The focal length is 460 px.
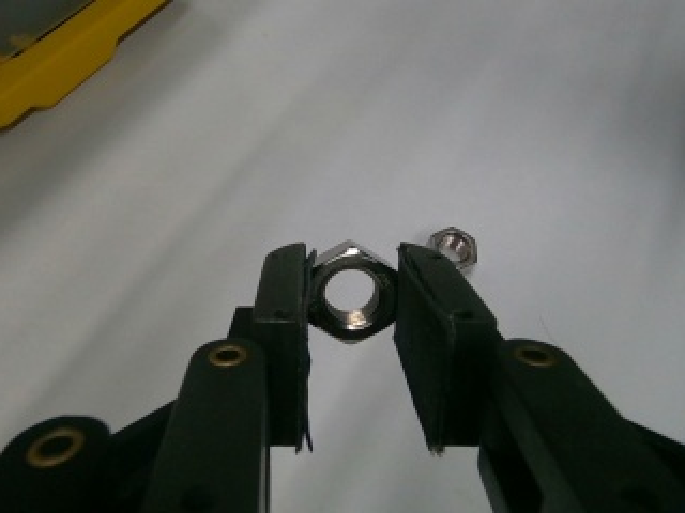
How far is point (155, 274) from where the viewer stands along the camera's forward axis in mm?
199

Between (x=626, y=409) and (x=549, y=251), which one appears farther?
(x=549, y=251)

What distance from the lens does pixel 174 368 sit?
0.181 metres

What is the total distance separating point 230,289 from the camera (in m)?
0.200

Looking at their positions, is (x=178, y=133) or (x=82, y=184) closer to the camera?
(x=82, y=184)

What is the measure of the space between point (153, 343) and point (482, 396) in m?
0.152

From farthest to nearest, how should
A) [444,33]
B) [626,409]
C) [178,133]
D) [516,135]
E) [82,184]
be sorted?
[444,33] > [516,135] > [178,133] > [82,184] > [626,409]

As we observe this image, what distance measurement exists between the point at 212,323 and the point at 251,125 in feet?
0.370

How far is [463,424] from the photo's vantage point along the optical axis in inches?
2.82

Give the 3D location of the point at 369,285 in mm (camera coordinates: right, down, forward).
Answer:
(11, 13, 207)

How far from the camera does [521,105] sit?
271mm

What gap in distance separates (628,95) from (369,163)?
0.164 m

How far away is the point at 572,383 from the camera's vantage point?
6.3cm

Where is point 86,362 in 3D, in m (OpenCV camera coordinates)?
(-0.103, 0.043, 0.178)

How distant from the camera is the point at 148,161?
22.7cm

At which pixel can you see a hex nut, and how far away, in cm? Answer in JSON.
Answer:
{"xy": [349, 289], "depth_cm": 20.5}

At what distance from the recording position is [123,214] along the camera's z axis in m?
0.212

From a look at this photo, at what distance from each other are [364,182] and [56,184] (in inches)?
5.99
